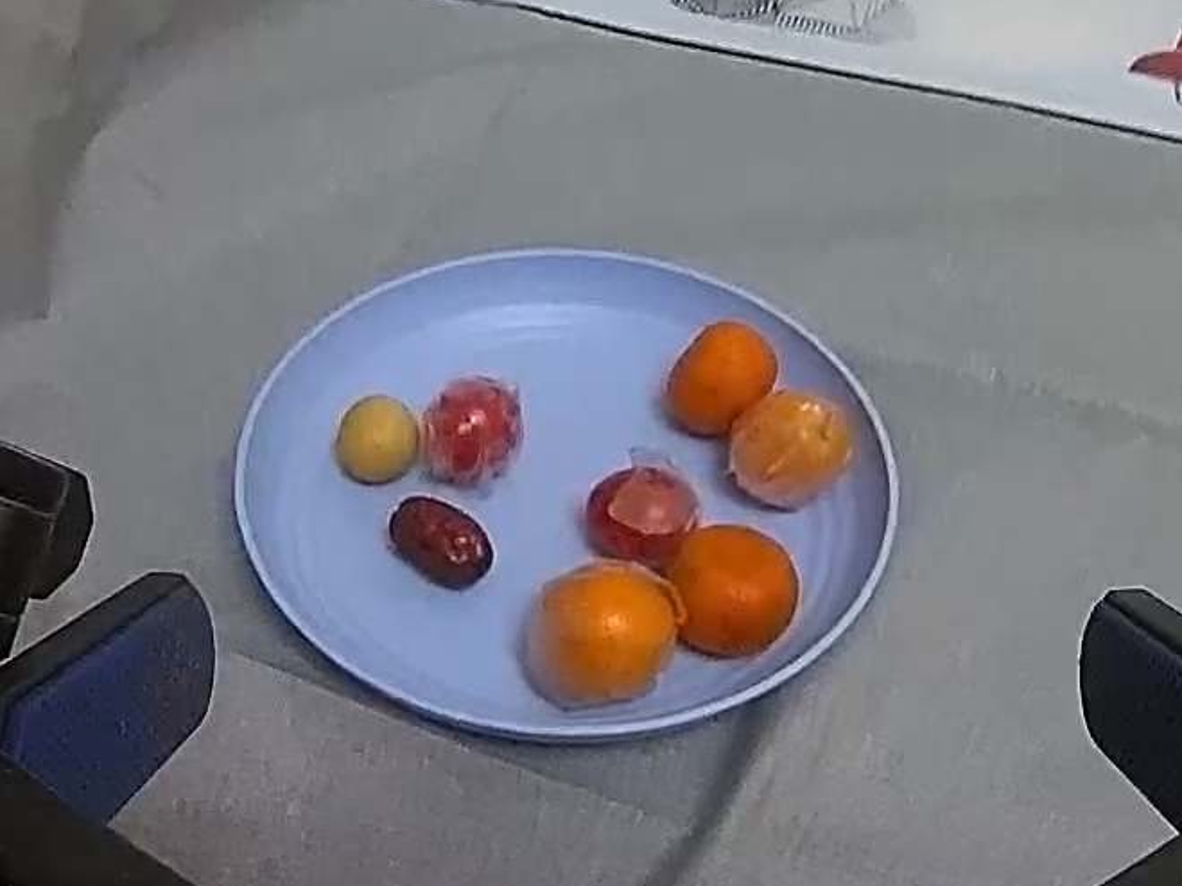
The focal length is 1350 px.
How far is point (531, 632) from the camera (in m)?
0.352
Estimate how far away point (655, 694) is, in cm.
34.8
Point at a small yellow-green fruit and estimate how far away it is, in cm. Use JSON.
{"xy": [375, 440], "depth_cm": 40.0}
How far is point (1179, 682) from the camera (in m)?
0.106
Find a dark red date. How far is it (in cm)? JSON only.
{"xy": [436, 537], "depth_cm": 37.4}
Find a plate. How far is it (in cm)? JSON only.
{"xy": [585, 334], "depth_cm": 46.1}
